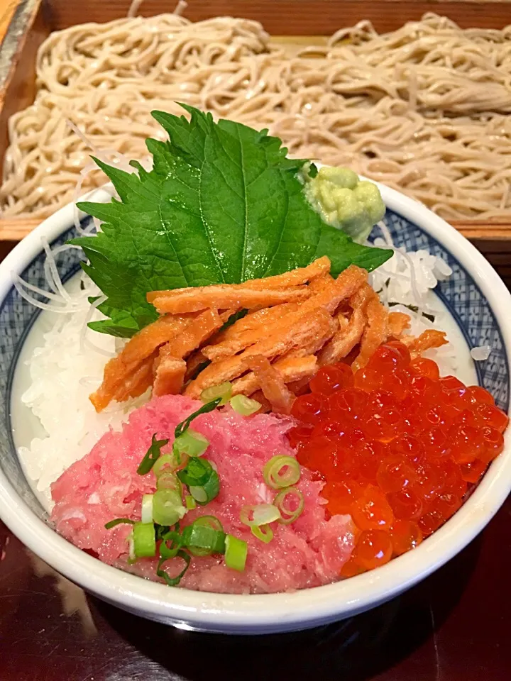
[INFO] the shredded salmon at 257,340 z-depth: 20 cm
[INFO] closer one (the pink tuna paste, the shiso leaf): The pink tuna paste
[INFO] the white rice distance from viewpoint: 22 cm
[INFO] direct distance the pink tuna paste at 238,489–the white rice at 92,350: 7 cm
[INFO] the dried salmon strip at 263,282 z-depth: 20 cm
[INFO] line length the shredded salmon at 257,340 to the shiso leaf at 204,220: 4 cm
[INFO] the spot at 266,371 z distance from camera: 19 cm
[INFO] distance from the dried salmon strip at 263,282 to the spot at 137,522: 6 cm
